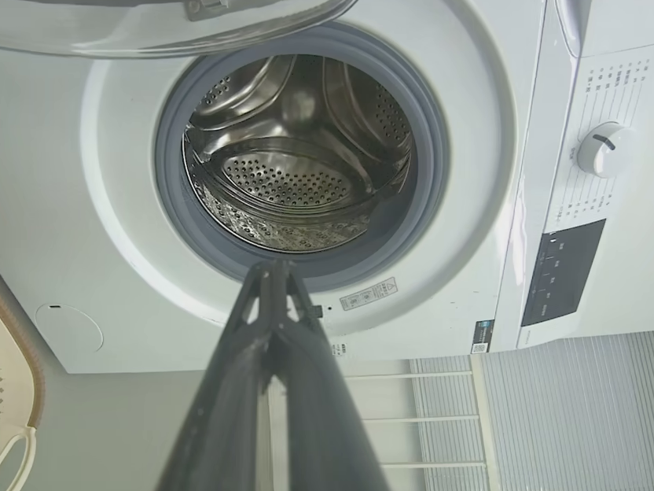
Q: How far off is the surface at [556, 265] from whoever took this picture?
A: About 53.8 cm from the camera.
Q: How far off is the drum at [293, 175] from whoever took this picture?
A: About 82.2 cm from the camera.
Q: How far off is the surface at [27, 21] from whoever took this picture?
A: About 34.2 cm from the camera.
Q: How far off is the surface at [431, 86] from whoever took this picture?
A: About 41.6 cm from the camera.
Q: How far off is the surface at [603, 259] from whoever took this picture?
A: About 56.8 cm from the camera.
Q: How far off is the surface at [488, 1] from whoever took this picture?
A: About 36.4 cm from the camera.
